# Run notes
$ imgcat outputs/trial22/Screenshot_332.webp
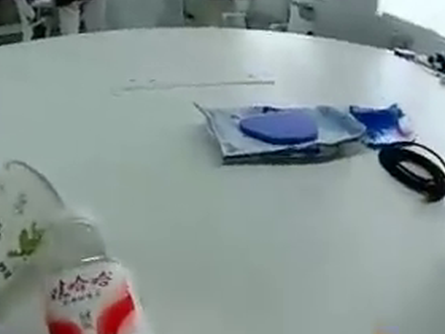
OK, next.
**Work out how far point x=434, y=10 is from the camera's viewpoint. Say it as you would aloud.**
two thousand eighteen millimetres

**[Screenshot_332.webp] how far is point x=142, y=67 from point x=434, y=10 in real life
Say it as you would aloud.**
two thousand five hundred twenty-five millimetres

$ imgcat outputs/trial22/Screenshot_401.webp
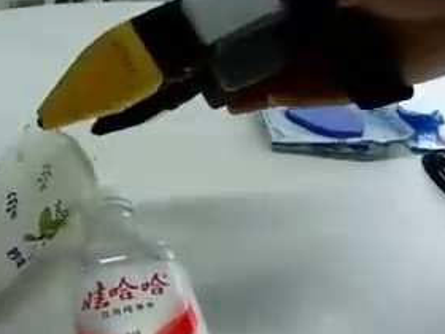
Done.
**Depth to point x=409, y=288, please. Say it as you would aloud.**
two hundred eleven millimetres

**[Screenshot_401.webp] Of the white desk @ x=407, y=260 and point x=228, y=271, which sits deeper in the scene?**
the white desk @ x=407, y=260

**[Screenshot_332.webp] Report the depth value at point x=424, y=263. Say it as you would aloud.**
two hundred sixty-seven millimetres

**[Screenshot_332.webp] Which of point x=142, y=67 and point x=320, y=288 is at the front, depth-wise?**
point x=320, y=288

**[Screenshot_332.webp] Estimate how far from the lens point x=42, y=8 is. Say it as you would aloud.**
two thousand five hundred thirty millimetres

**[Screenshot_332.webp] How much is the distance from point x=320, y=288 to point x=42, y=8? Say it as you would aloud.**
three thousand two hundred sixty-five millimetres

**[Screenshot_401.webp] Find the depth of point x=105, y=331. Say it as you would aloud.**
one hundred one millimetres

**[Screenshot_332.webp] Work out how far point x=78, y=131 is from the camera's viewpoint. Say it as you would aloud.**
three hundred ninety-three millimetres

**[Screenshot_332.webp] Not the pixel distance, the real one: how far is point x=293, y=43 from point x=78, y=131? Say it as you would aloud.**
eight hundred fifty-five millimetres

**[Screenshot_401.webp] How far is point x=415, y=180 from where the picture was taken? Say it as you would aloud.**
three hundred forty-five millimetres

